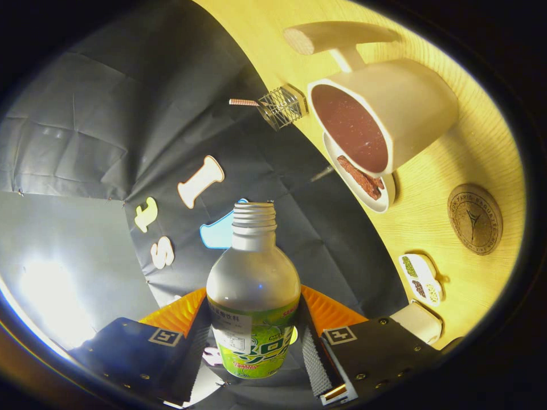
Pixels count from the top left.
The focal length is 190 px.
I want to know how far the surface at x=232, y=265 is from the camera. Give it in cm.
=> ~9.9 centimetres.
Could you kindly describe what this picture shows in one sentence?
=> A wide-angle view shows a gripper with orange and black fingers around an uncapped bottle with a green label, with a pale mug-like container, dishes and other small objects on black and wood-grain surfaces beyond it.
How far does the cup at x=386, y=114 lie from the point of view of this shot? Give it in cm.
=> ~5.8 centimetres.
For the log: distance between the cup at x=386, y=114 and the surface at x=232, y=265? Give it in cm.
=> ~11.7 centimetres.
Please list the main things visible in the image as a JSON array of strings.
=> ["bottle with a green label", "orange and black gripper fingers", "pale mug-like container with a reddish-brown interior", "white dish with reddish-brown food-like items", "small wire basket", "round brown disc with a dark design", "small white divided dish", "flat letter-like shapes"]
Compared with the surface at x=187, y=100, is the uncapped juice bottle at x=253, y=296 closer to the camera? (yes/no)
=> Yes.
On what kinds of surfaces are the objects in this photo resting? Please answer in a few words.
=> Black sheeting and a light wood-grain surface
